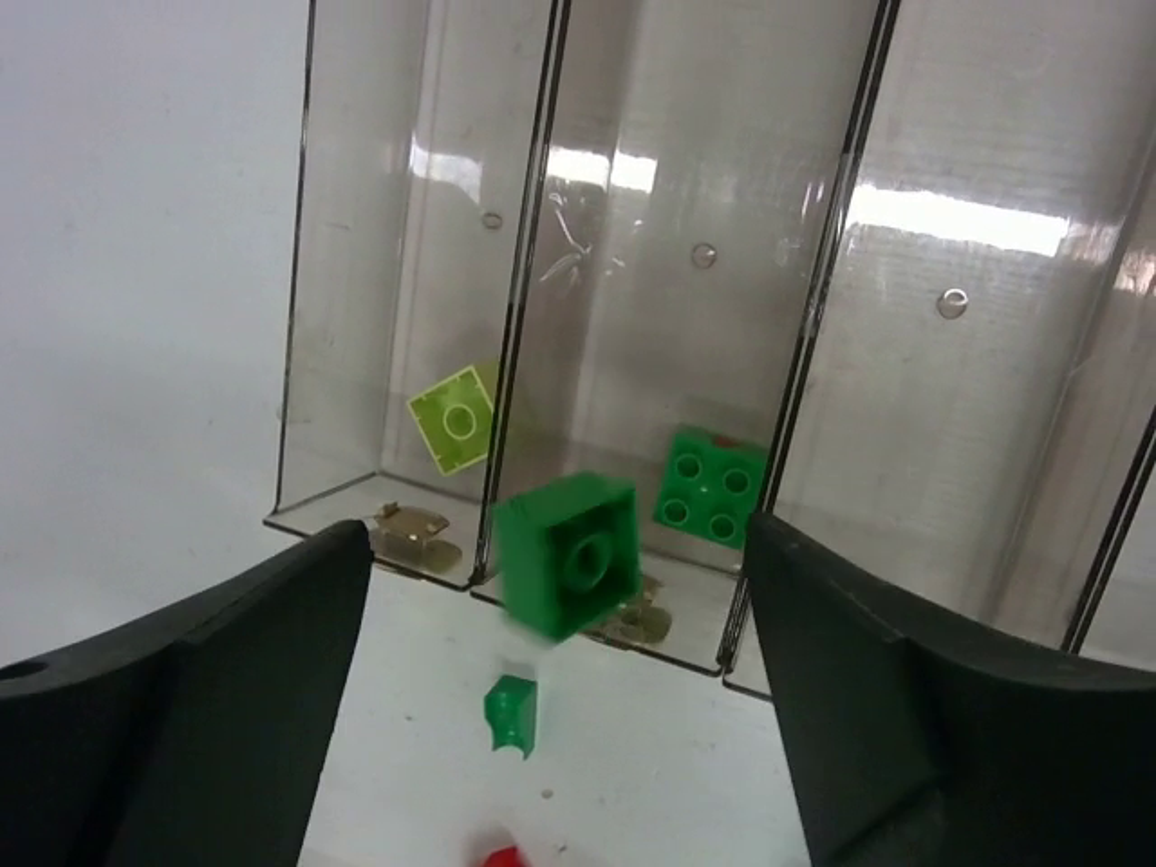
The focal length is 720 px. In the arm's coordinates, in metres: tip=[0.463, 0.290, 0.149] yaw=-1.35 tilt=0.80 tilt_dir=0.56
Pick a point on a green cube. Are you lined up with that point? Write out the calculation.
Green cube: pixel (708, 497)
Where the gripper would land if lowered vertically: (603, 498)
Offset right in the picture ≈ 0.017 m
Offset up in the picture ≈ -0.012 m
Picture right, in the arm's axes = (cos(yaw), sin(yaw)) = (cos(-1.35), sin(-1.35)) = (0.219, -0.976)
Picture up, in the arm's axes = (-sin(yaw), cos(yaw)) = (0.976, 0.219)
Move = offset right × picture right + offset up × picture up = 0.017 × (0.219, -0.976) + (-0.012) × (0.976, 0.219) = (-0.008, -0.019) m
Goal = tip + move = (0.463, 0.290) + (-0.008, -0.019) = (0.455, 0.271) m
Length of the move = √((-0.008)² + (-0.019)²) = 0.021 m
Lined up (within 0.02 m)? 0.021 ≥ 0.02, so no
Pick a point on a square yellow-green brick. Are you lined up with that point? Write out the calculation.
Square yellow-green brick: pixel (452, 414)
Where the gripper would land if lowered vertically: (603, 498)
Offset right in the picture ≈ -0.076 m
Offset up in the picture ≈ 0.014 m
Picture right, in the arm's axes = (cos(yaw), sin(yaw)) = (cos(-1.35), sin(-1.35)) = (0.219, -0.976)
Picture up, in the arm's axes = (-sin(yaw), cos(yaw)) = (0.976, 0.219)
Move = offset right × picture right + offset up × picture up = -0.076 × (0.219, -0.976) + 0.014 × (0.976, 0.219) = (-0.003, 0.077) m
Goal = tip + move = (0.463, 0.290) + (-0.003, 0.077) = (0.460, 0.367) m
Length of the move = √((-0.003)² + 0.077²) = 0.077 m
Lined up (within 0.02 m)? 0.077 ≥ 0.02, so no
